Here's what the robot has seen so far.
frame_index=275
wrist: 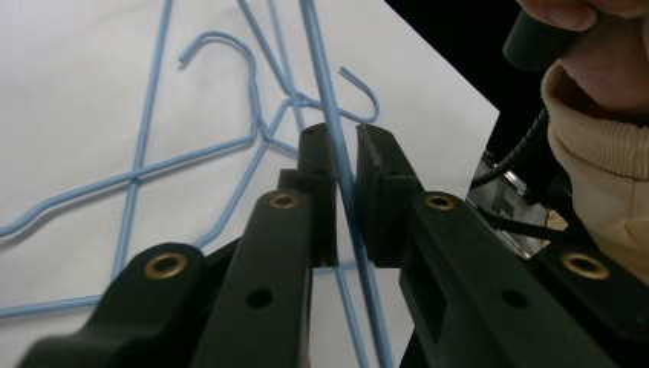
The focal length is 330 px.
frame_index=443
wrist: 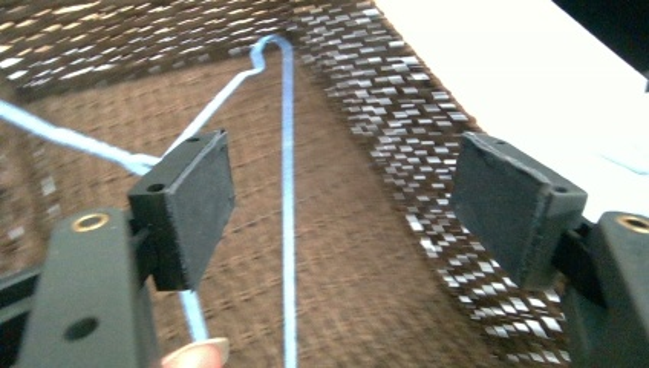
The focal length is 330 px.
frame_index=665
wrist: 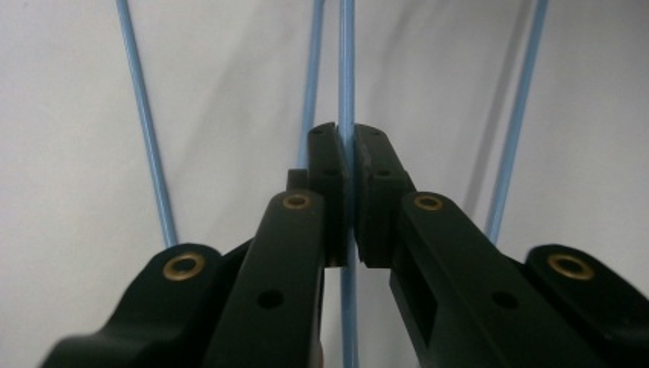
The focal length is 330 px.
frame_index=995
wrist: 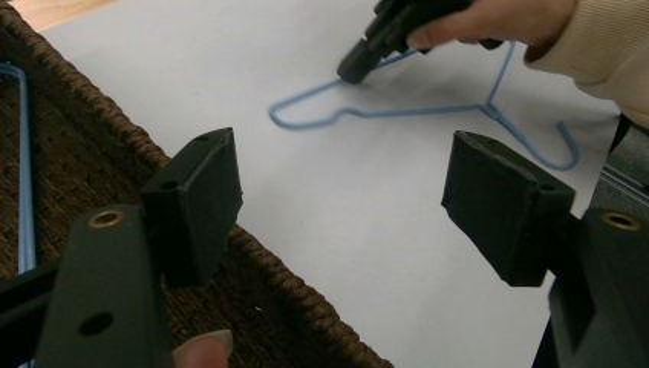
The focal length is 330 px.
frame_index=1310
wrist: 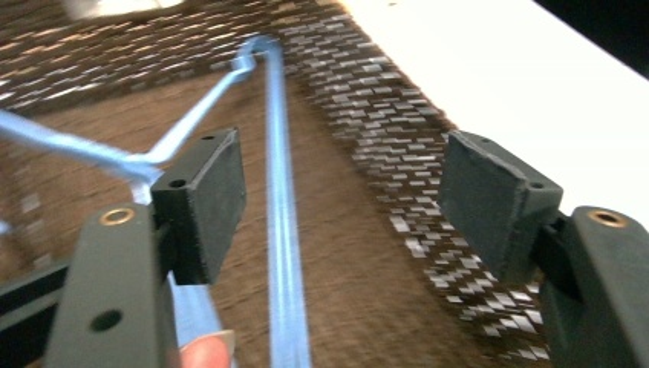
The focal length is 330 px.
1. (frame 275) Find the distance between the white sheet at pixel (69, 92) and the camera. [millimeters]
199 millimetres
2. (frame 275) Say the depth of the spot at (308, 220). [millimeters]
72 millimetres
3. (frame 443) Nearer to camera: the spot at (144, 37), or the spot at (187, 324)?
the spot at (187, 324)
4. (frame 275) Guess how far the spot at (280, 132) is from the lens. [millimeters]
263 millimetres
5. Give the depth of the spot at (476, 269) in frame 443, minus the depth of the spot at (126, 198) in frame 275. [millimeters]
44 millimetres
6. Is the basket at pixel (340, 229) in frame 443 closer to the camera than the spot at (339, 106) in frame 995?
yes
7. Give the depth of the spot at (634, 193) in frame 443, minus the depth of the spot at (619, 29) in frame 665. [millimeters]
219 millimetres
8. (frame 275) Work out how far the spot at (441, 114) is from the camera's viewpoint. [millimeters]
384 millimetres
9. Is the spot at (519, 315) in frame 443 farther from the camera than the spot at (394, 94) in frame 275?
no
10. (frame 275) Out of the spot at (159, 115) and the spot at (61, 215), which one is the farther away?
the spot at (159, 115)
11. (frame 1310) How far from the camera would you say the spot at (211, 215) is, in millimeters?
87 millimetres
